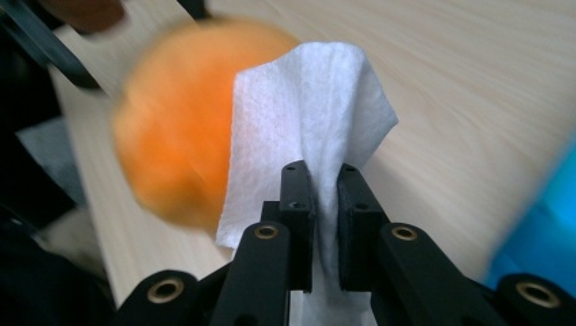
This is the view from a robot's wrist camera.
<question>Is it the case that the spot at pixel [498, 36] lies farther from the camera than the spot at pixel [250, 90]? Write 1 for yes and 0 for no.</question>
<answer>1</answer>
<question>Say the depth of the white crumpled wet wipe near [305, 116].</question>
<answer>0.100 m</answer>
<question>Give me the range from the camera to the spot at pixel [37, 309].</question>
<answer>0.218 m</answer>
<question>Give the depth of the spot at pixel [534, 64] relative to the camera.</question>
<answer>0.218 m</answer>
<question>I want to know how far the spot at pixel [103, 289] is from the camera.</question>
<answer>0.286 m</answer>
